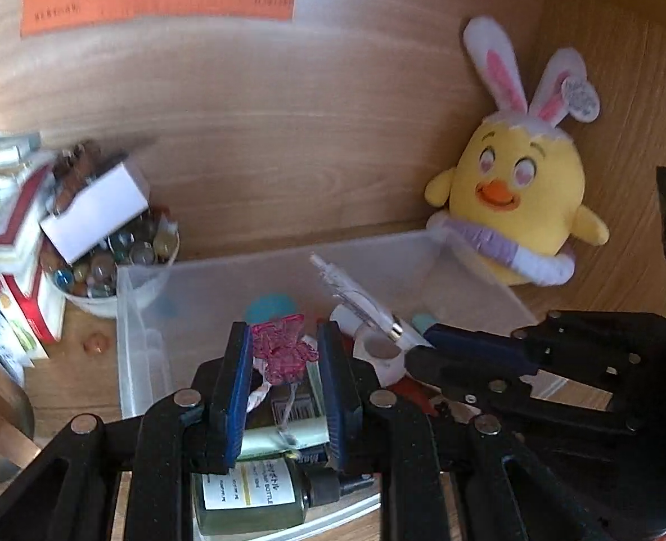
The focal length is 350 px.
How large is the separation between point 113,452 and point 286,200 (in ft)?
0.945

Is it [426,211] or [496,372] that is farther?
[426,211]

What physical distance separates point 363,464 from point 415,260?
23.0cm

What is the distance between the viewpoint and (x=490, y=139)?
304 millimetres

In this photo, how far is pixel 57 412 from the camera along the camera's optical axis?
16.2 cm

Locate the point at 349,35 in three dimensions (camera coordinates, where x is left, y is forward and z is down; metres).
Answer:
(-0.020, 0.239, -0.192)

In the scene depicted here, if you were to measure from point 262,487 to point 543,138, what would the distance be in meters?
0.349

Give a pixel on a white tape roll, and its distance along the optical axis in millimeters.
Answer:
[379,352], 221 millimeters

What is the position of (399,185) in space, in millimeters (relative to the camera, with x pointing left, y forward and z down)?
(-76, 378, -94)

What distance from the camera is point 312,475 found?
0.506 ft

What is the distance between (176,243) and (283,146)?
0.416 ft

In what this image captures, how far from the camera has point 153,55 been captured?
7.36 inches

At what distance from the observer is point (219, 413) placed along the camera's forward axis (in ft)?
0.235

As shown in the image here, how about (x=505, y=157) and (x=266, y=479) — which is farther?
(x=505, y=157)

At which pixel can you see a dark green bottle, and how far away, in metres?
(250, 492), 0.132 metres

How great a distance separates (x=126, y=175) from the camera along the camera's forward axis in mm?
177

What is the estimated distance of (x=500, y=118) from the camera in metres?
0.301

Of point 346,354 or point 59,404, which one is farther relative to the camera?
point 59,404

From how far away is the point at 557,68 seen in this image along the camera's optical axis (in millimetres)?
273
